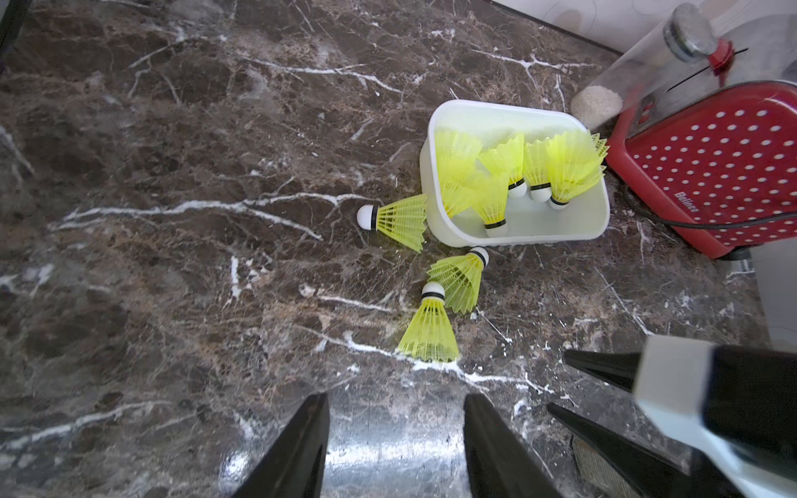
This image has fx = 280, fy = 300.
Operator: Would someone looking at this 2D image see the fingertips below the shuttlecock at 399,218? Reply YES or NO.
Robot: YES
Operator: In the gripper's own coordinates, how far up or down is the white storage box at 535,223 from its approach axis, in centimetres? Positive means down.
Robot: 6
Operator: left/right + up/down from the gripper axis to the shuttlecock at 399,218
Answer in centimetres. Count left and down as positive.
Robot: -1, 2
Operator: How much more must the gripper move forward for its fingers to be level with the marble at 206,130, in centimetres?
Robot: 26
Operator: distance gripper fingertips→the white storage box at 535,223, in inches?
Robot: 15
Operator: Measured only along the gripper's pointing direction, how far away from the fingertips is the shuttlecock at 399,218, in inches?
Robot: 9
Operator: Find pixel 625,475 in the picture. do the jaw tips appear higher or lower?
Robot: higher
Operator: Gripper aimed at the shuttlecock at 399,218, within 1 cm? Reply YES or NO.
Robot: NO
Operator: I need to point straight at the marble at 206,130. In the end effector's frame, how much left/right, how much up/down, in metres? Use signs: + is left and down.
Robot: 0.20, -0.06
